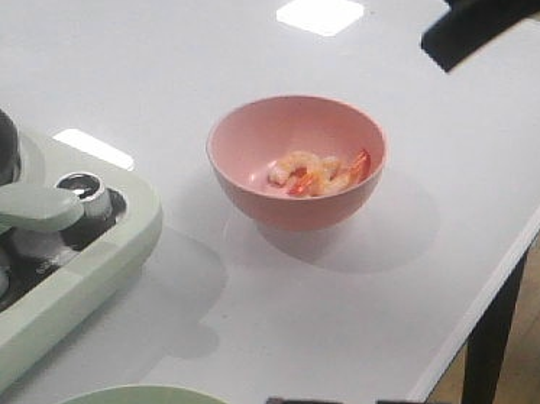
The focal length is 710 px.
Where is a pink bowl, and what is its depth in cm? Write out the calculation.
Pixel: (261, 131)
Edge pixels: (212, 162), (382, 162)
Span in pixels = 382 - 212 = 170 px
Real span: about 12.9 cm
Distance from the camera = focal length * real span / span in pixels = 710 * 12.9 / 170 = 53.9 cm
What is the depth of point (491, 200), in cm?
59.1
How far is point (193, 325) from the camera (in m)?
0.481
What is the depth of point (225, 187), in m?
0.509
